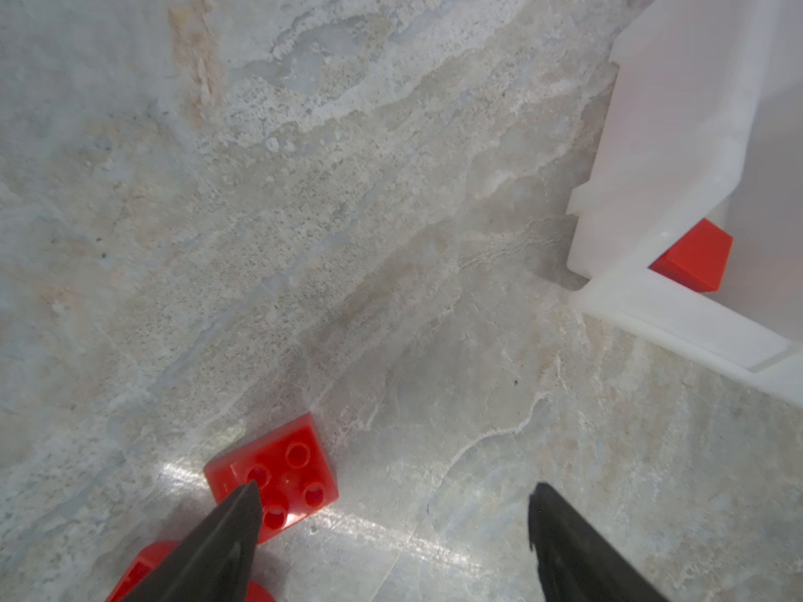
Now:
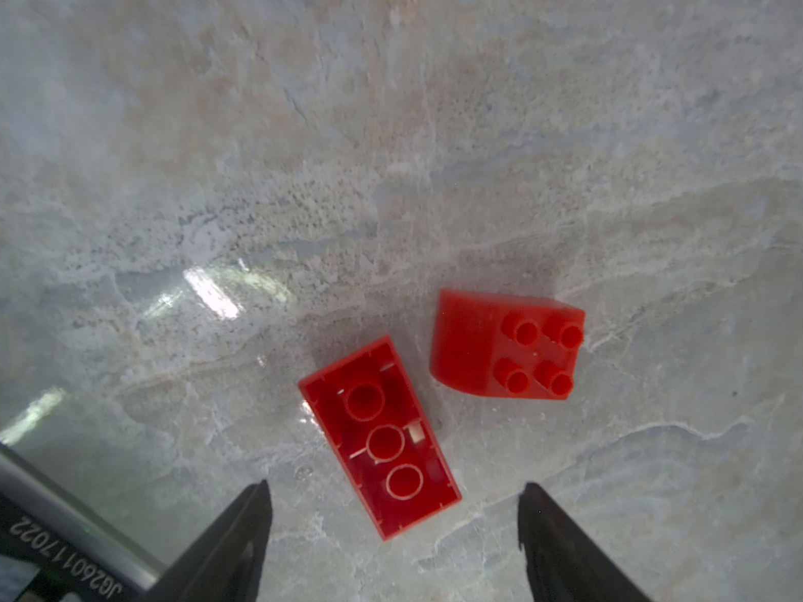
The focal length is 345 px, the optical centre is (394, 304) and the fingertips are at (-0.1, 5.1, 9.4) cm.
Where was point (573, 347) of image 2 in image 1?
[304, 463]
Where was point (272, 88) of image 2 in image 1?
out of view
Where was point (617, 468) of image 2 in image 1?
[459, 503]
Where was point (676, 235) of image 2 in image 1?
[379, 306]
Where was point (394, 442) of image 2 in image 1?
out of view
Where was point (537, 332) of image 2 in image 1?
[266, 474]
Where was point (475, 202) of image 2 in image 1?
[198, 385]
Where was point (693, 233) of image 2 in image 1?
[392, 297]
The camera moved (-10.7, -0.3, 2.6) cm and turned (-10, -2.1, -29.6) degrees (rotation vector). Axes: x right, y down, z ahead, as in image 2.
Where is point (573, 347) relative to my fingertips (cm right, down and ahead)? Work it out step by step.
Same point in image 1: (304, 463)
Lens distortion: small
Without the rotation = (304, 463) rotated by (10, 2.1, 29.6) degrees = (273, 339)
Disparity in x = 273 - 573 = -300 px
Pixels from centre = 273 - 394 = -121 px
Depth = (focal length * move right - pixels from centre * move ahead) / disparity = (345 * (-10.7) - (-121) * 2.6) / (-300) = (-3691.5 - (-314.6)) / (-300) = -3376.9 / (-300) = 11.3 cm
Right of the camera = (x - centre x) * depth / focal length = (573 - 394) * 11.3 / 345 = 5.9 cm
Down from the camera = (y - centre y) * depth / focal length = (347 - 304) * 11.3 / 345 = 1.4 cm
From the fingertips = (right, down, depth) - fingertips = (5.9, 1.4, 11.3) - (-0.1, 5.1, 9.4) = (6.0, -3.7, 1.9) cm
Would the fingertips close on that exact spot? no
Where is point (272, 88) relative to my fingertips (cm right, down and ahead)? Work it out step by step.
Same point in image 1: out of view, so can't triangulate
Depth by eye: about 10.8 cm
Right of the camera: about -3.8 cm
Down from the camera: about -6.3 cm
From the fingertips = (right, down, depth) - fingertips = (-3.8, -6.3, 10.8) - (-0.1, 5.1, 9.4) = (-3.7, -11.4, 1.4) cm
Would the fingertips close on that exact spot? no
